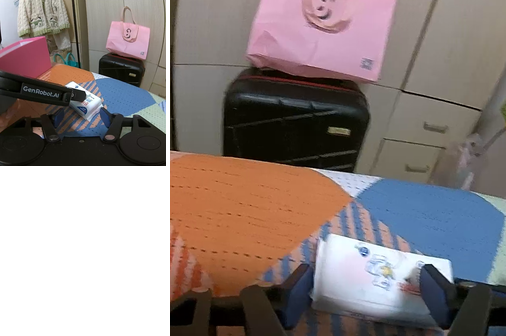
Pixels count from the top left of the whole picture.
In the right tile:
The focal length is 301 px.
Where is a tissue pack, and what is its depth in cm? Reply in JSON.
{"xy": [381, 277], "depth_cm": 14.9}
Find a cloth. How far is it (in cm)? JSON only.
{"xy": [248, 202], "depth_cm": 19.1}
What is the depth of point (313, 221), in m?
0.20
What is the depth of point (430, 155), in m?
1.11
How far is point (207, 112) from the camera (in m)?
0.78
